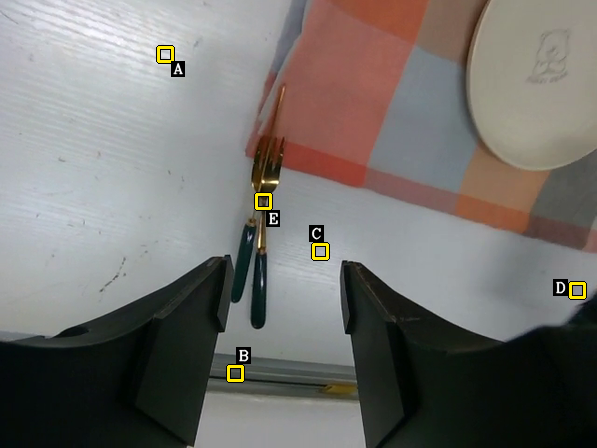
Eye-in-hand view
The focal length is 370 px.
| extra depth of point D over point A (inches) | 8 |
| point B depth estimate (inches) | 15 |
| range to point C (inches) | 14 |
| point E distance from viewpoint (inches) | 13 |
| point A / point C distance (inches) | 8 |
